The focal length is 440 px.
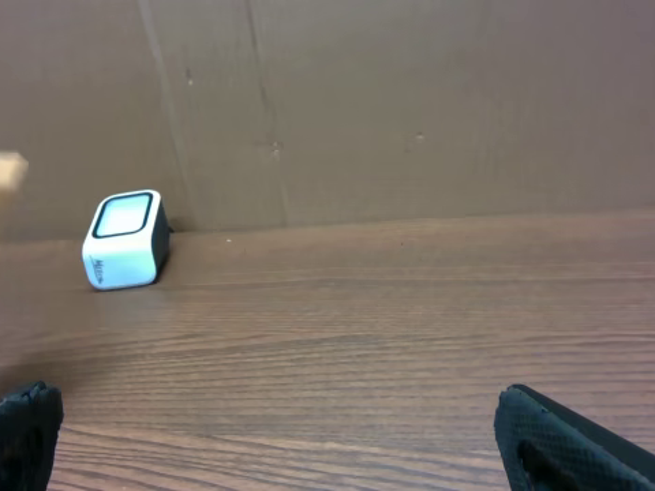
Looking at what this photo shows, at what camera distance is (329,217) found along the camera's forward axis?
2.104ft

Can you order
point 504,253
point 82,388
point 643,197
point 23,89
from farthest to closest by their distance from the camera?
point 23,89
point 643,197
point 504,253
point 82,388

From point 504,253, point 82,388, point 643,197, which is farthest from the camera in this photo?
point 643,197

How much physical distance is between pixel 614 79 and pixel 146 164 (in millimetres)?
607

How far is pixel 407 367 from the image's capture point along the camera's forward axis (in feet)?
1.201

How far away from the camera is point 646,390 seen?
32.5 centimetres

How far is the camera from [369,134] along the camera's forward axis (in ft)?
1.902

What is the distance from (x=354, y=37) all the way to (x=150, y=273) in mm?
378

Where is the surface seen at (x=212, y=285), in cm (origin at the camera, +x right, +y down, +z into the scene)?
(-13.8, 4.8, 52.0)

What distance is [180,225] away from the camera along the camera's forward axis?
68.6cm

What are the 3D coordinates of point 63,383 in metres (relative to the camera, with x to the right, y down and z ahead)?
(-0.243, 0.128, 0.385)

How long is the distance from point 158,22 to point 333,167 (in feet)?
0.966

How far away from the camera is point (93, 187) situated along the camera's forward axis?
0.681 meters

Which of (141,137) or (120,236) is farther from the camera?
(141,137)

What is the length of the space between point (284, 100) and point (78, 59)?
11.88 inches

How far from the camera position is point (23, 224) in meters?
0.742

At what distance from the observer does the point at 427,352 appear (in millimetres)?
381

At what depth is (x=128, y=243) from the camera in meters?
0.519

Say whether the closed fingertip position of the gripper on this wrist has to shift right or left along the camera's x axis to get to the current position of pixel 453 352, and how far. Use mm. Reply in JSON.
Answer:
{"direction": "right", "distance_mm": 113}

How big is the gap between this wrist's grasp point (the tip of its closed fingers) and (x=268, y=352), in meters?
0.316

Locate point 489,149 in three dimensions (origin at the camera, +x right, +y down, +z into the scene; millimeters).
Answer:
(200, -120, 570)

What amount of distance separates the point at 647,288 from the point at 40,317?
2.095 feet

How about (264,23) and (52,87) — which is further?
(52,87)

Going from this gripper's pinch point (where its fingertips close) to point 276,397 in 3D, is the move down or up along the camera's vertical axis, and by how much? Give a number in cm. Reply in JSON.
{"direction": "down", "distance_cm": 8.6}

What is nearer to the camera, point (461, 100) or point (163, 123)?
point (461, 100)

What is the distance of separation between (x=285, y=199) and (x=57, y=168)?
38.2cm

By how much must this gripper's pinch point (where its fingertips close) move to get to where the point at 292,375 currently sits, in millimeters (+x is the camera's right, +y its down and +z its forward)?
(-21, 75, 275)
